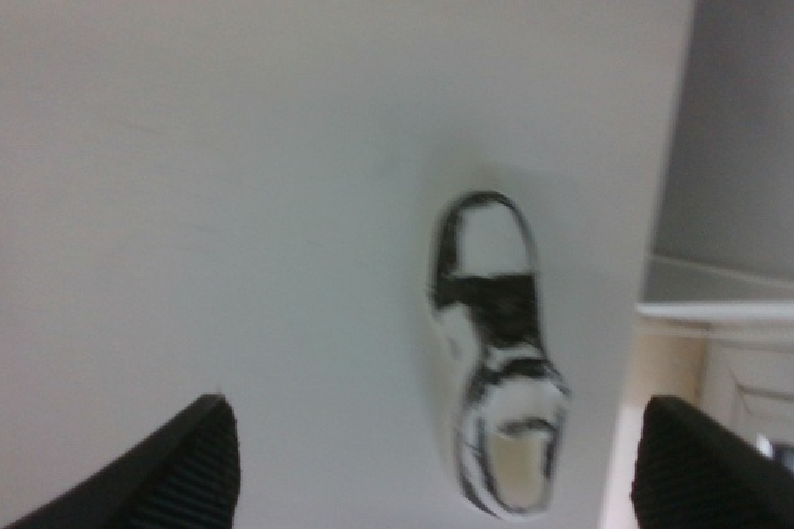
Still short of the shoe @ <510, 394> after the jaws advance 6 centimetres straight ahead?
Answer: Yes
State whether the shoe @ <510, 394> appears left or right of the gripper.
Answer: Right
